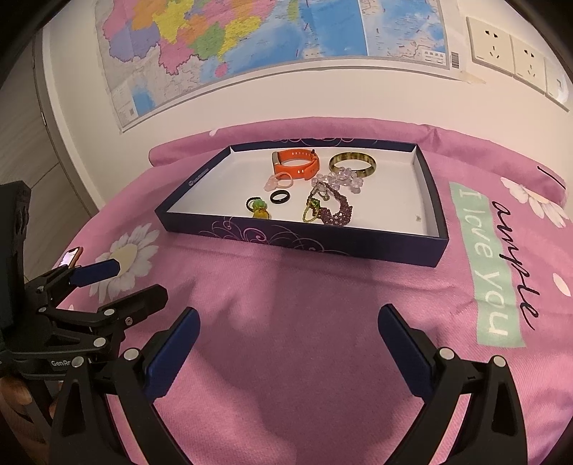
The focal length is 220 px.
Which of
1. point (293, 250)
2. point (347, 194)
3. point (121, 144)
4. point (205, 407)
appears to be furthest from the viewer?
point (121, 144)

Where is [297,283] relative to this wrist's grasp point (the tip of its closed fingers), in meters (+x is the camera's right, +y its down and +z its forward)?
(0.006, -0.010, 0.033)

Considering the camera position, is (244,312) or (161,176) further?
(161,176)

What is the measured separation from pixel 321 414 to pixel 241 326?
0.08 metres

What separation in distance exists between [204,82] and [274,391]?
1.726ft

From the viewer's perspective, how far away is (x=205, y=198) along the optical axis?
0.28 metres

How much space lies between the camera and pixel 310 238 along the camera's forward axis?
0.17 metres

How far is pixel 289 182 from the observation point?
10.30 inches

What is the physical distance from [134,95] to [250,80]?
0.41 m

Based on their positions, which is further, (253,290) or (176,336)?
(253,290)

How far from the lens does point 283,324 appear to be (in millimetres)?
141

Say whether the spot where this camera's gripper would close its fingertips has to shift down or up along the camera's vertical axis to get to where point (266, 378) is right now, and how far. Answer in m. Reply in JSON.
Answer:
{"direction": "down", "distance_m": 0.043}

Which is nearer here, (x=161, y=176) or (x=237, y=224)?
(x=237, y=224)

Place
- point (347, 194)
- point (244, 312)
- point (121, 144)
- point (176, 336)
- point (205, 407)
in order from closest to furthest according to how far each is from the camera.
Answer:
point (176, 336) < point (205, 407) < point (244, 312) < point (347, 194) < point (121, 144)

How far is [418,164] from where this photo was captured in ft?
0.74

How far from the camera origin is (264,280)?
0.17 meters

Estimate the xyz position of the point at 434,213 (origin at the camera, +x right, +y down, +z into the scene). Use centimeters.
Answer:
(13.0, -3.1, 16.1)

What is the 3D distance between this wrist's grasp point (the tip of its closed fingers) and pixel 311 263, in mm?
52

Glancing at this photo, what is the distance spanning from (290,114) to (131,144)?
1.982 ft

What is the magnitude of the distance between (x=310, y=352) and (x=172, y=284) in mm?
139

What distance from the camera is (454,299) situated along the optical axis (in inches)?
4.78

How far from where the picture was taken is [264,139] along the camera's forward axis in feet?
1.25

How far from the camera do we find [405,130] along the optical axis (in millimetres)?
277

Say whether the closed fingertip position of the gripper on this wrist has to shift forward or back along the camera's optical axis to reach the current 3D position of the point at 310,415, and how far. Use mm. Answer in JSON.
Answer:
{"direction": "back", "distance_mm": 33}

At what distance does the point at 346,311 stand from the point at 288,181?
0.18 m

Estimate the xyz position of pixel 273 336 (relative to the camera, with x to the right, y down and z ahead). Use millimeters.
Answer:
(-9, 58, 136)

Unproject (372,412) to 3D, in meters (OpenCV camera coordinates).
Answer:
(0.047, 0.091, 0.089)
